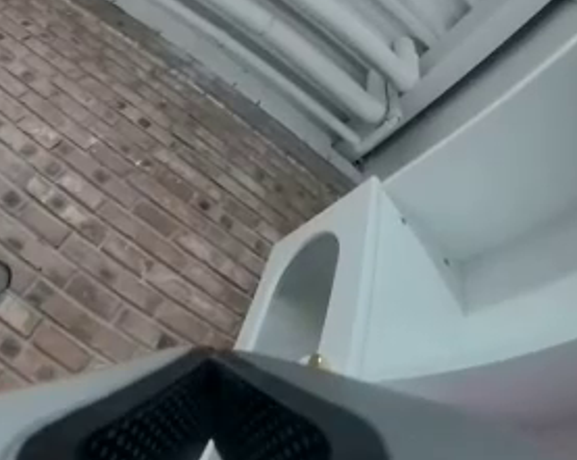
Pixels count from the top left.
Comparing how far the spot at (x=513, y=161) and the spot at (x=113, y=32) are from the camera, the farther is the spot at (x=113, y=32).
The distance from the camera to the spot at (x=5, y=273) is 16.0 centimetres.
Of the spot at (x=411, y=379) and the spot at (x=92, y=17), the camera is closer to the spot at (x=411, y=379).
